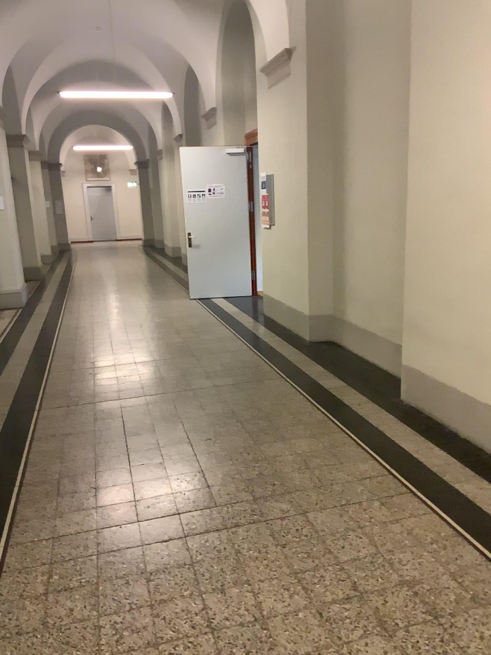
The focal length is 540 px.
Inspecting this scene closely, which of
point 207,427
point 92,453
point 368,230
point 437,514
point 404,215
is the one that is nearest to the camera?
point 437,514

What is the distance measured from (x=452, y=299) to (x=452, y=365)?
436mm

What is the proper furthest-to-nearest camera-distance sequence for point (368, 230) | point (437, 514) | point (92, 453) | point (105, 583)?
point (368, 230) > point (92, 453) > point (437, 514) > point (105, 583)

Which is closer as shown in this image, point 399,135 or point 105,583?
point 105,583

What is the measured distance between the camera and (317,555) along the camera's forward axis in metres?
2.38

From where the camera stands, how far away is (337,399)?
4.18 m

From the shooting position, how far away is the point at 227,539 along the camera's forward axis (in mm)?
2512

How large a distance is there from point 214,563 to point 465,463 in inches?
62.9

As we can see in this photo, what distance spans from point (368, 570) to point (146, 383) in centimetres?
282

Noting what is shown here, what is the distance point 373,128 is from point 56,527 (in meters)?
3.90

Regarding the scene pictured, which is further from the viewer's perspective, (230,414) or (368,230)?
(368,230)

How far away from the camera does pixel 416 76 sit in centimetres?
360

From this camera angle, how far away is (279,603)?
211 centimetres

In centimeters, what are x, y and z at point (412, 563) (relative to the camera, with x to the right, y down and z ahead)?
(71, 103, 231)

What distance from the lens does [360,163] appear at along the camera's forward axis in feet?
16.1

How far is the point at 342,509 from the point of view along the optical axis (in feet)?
8.91

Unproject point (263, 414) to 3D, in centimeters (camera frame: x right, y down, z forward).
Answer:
(14, 69, 394)

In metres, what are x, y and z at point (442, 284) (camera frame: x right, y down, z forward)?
(1.29, -0.24, 3.53)

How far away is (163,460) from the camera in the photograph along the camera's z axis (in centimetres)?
330

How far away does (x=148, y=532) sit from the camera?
8.47 ft

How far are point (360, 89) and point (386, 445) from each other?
3137 millimetres

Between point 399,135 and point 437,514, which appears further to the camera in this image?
point 399,135

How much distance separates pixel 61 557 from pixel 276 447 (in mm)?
1450
